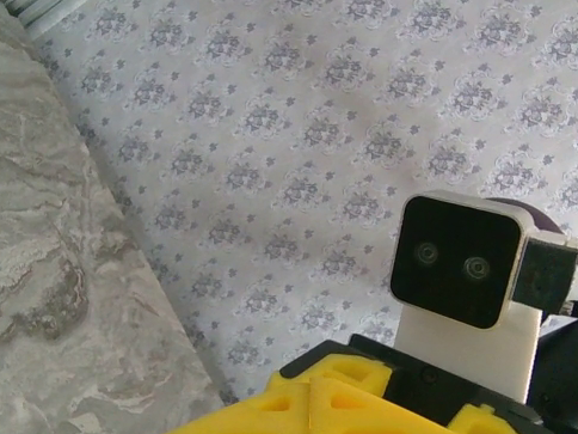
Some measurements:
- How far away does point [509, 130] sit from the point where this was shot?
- Roughly 23.9 inches.
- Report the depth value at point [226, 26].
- Roughly 26.1 inches.
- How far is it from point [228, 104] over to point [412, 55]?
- Roughly 10.3 inches.
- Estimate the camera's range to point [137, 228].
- Roughly 28.4 inches.
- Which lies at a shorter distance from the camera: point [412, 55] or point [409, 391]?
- Point [409, 391].
